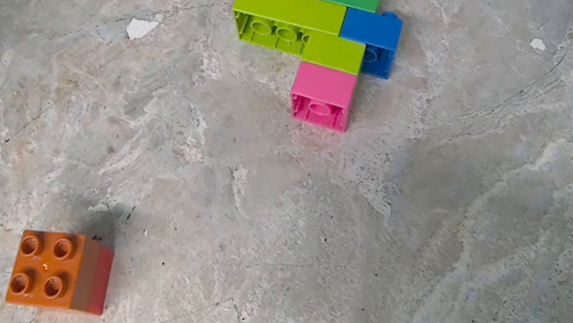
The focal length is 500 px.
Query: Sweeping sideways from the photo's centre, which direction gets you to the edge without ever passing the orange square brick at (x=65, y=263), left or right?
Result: right
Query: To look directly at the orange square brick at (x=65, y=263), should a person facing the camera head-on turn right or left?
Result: right
